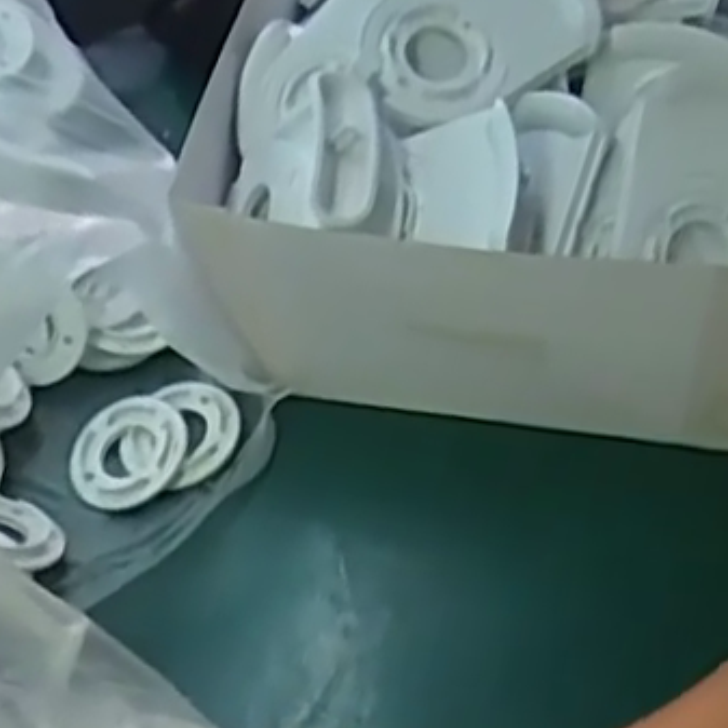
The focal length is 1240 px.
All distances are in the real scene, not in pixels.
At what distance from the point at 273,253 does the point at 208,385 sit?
0.08 meters

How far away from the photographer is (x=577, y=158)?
41.1 cm

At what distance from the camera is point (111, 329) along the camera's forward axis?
472 mm

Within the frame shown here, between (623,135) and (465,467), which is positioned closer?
(623,135)

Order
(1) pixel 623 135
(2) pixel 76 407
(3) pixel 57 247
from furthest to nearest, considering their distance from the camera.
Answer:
(2) pixel 76 407
(1) pixel 623 135
(3) pixel 57 247

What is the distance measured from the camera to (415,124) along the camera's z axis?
1.381 feet

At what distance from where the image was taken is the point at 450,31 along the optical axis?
435 millimetres

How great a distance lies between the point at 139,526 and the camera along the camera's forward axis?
1.431ft

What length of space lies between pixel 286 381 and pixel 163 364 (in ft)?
0.16

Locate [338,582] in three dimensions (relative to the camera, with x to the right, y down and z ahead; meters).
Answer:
(-0.009, 0.074, 0.420)

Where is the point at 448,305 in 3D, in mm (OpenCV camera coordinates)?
(28, -19, 404)

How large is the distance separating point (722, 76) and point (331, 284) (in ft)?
0.46

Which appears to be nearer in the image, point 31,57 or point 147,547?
point 147,547

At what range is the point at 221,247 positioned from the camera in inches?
16.17

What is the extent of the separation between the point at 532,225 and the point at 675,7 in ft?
0.40

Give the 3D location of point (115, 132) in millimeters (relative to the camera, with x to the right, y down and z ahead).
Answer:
(-96, -89, 490)

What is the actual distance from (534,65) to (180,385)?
6.83 inches

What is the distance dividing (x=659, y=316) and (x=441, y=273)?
71 mm

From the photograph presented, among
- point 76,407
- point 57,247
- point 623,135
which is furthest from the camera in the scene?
point 76,407

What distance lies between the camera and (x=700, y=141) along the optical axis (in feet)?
1.28

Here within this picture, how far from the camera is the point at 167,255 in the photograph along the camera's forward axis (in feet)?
1.37

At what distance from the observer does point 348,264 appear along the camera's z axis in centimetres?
39.9

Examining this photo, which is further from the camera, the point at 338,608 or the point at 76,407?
the point at 76,407
